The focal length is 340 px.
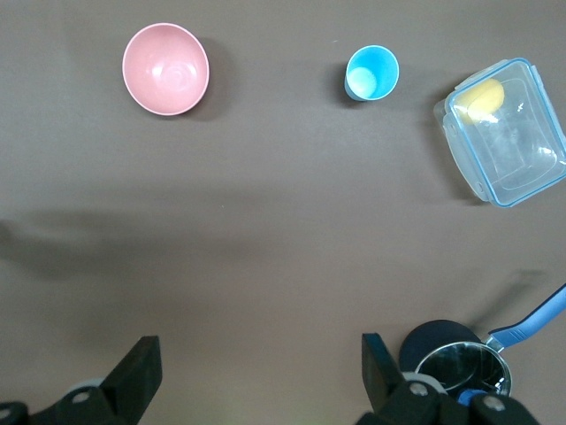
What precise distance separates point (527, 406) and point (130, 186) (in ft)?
2.858

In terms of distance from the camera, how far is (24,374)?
67.6cm

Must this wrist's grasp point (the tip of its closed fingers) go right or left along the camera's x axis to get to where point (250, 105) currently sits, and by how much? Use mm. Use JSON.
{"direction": "left", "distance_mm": 47}

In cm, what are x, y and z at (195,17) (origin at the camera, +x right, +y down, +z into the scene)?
(-14.7, -32.0, 55.3)

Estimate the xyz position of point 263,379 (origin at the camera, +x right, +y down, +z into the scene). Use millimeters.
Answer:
(-42, 327, 673)

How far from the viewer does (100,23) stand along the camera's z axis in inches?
21.91

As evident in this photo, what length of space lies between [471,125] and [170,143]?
0.490 meters

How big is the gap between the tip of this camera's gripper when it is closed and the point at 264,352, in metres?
0.541

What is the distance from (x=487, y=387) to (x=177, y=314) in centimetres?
58.0

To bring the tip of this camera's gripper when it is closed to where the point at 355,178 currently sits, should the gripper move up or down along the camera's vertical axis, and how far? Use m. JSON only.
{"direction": "up", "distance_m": 0.122}

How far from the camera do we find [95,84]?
574mm

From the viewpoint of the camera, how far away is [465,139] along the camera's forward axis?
0.511 m

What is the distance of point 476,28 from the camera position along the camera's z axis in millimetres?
552

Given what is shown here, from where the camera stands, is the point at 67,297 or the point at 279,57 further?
the point at 67,297

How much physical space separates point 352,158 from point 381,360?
0.499 m

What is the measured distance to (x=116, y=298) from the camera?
64.4cm

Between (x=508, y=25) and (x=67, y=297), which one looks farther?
(x=67, y=297)

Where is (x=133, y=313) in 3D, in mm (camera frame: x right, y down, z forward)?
(-288, 191, 649)

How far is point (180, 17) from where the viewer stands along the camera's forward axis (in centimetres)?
55.4

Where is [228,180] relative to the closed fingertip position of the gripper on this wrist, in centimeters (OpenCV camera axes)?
(-8.8, -11.9, 43.7)

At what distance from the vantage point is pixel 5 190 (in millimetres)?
608

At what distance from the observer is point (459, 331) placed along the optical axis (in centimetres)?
61.0

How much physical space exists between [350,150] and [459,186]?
0.204 metres

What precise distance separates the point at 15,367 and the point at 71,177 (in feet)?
1.327

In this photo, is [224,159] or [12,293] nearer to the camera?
[224,159]
